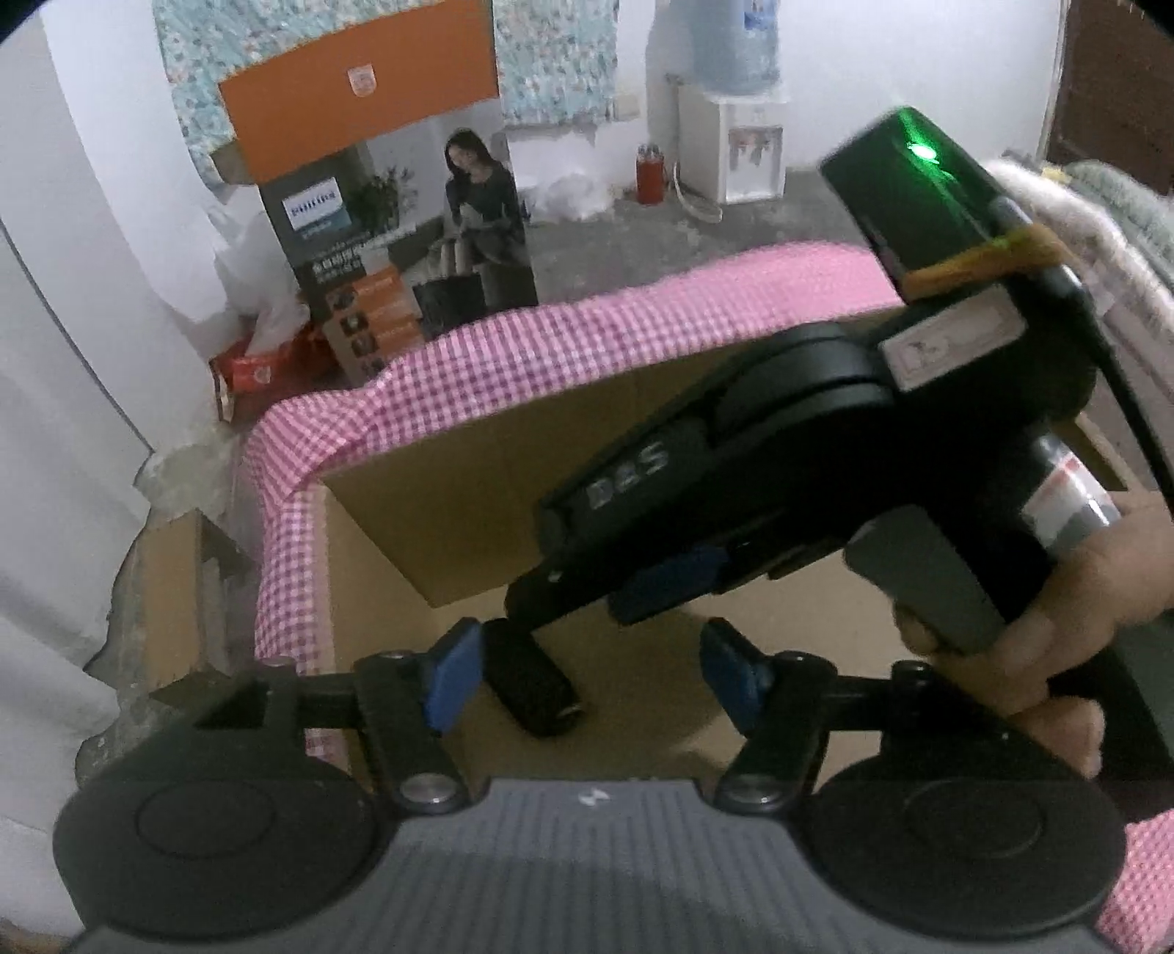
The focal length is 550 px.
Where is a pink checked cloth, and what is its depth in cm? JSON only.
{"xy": [514, 353], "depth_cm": 36.4}
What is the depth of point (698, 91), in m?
1.250
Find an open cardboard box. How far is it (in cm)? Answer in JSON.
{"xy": [470, 507], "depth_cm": 22.5}
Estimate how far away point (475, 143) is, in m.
0.794
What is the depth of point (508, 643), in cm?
24.1
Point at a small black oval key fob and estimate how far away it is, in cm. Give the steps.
Position in the image: (534, 683)
Edge pixels: (499, 701), (551, 658)
Size in the image = sqrt((551 - 499)^2 + (701 - 658)^2) = 67 px
True size: about 3.0 cm
Distance = focal length * true size / size in the image = 550 * 3.0 / 67 = 24.6 cm
